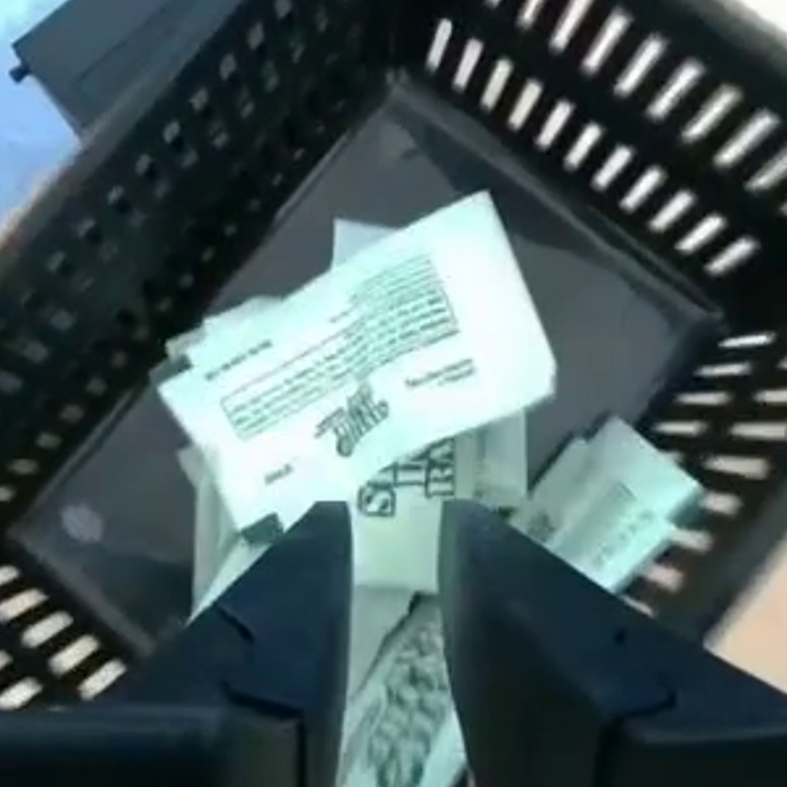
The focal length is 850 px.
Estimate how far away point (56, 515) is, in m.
0.171
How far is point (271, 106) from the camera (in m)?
0.152
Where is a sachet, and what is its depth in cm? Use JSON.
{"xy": [363, 360], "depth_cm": 14.3}
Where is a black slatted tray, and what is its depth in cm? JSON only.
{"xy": [678, 127], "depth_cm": 14.3}
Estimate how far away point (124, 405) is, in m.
0.173
